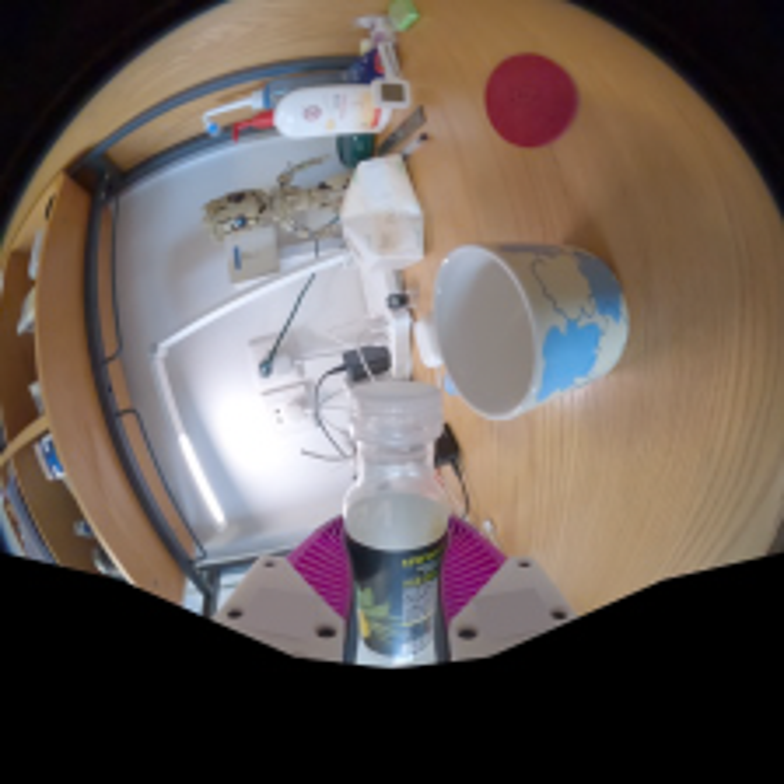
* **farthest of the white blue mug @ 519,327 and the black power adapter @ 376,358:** The black power adapter
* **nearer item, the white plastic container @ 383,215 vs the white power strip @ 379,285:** The white plastic container
